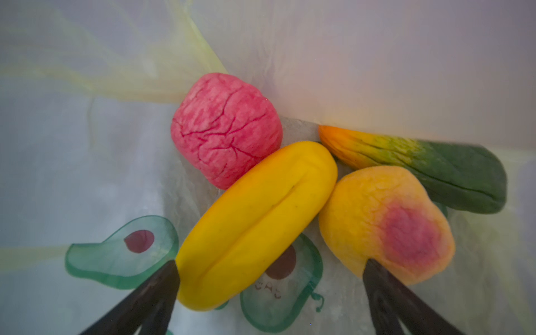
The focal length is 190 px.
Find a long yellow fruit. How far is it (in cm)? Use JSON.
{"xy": [255, 220], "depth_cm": 10.5}
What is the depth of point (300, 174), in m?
0.11
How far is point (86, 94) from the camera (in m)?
0.18
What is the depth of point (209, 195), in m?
0.15
